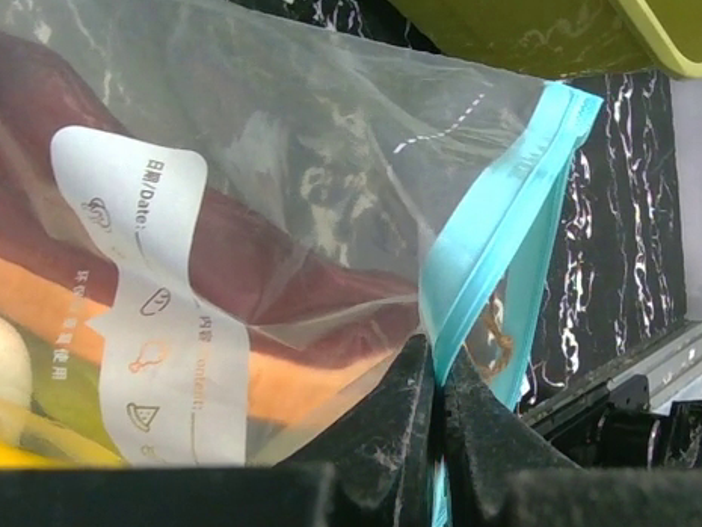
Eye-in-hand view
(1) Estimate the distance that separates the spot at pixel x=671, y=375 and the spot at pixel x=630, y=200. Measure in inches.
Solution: 8.7 inches
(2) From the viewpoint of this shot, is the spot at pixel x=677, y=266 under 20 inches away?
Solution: no
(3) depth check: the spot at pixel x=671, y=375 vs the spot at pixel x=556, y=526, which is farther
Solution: the spot at pixel x=671, y=375
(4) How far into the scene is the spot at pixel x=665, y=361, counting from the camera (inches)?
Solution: 27.3 inches
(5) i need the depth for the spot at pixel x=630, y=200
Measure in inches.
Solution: 25.1 inches
